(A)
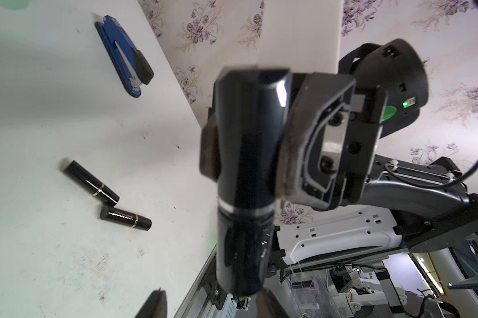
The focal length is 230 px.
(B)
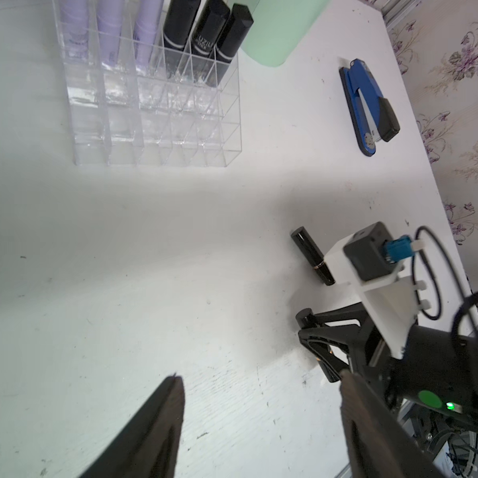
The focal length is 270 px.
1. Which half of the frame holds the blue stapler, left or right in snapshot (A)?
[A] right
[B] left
B
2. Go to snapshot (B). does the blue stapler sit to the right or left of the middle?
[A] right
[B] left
A
